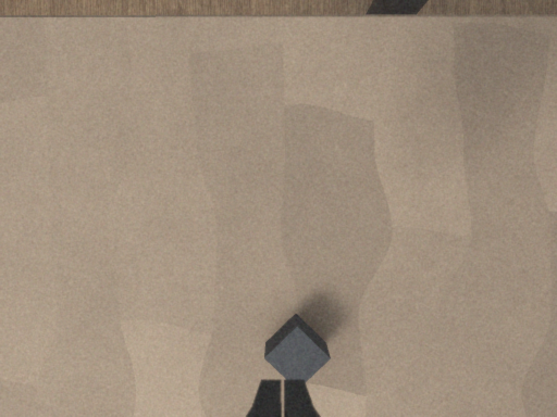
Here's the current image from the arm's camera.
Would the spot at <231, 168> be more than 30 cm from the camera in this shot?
No
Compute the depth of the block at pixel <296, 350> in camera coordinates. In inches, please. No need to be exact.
9 in
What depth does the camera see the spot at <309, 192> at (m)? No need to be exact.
0.23 m
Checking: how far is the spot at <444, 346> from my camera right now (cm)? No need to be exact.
24 cm
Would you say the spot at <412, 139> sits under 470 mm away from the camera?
Yes
